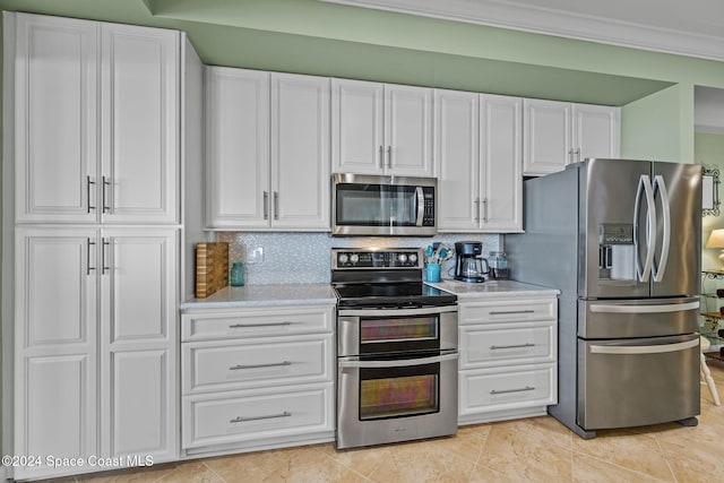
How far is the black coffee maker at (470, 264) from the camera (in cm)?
284.6
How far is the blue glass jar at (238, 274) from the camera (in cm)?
256.1
